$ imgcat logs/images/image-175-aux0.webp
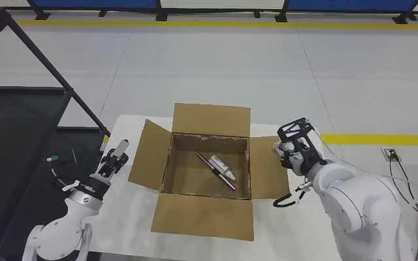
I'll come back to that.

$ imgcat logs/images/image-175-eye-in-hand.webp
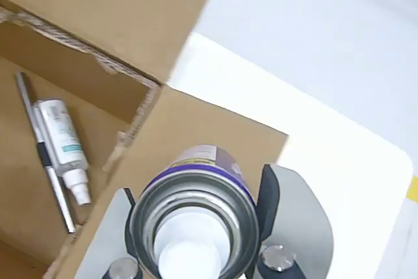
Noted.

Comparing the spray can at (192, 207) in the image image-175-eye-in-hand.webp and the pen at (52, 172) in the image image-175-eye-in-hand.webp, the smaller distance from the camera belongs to the spray can.
